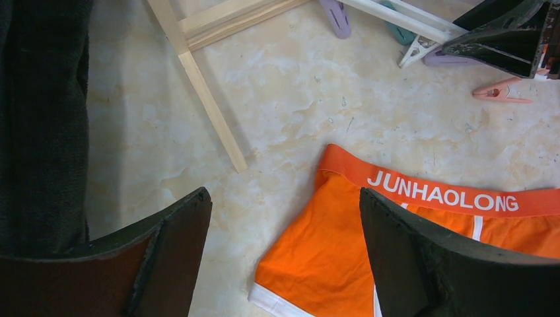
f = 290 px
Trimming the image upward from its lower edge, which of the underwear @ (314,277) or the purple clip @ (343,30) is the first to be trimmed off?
the underwear
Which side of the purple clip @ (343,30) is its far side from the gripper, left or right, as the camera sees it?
right
